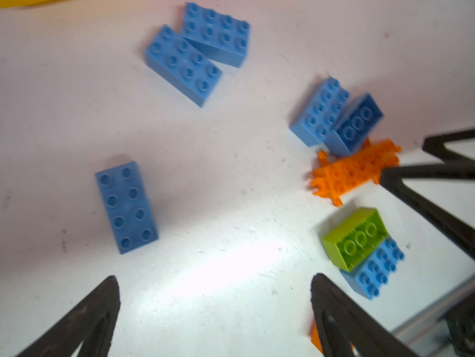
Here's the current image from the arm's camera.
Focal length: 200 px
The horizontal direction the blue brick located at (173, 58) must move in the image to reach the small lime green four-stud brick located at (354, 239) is right.
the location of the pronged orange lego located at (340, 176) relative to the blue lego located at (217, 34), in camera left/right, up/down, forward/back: 0.128 metres right, 0.122 metres down and 0.025 metres forward
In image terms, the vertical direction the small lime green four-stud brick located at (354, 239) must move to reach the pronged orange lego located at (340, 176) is up.
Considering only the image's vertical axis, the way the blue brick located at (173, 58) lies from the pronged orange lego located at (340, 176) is up.
